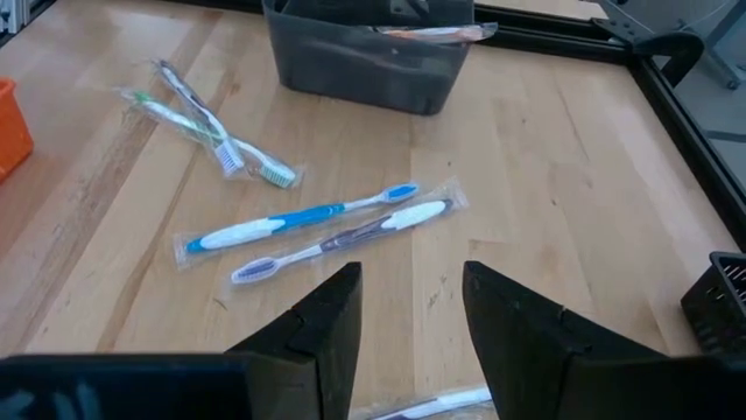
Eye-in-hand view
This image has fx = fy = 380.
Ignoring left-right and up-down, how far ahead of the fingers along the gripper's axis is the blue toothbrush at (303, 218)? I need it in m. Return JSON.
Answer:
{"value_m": 0.175}
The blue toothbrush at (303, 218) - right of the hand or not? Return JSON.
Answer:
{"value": false}
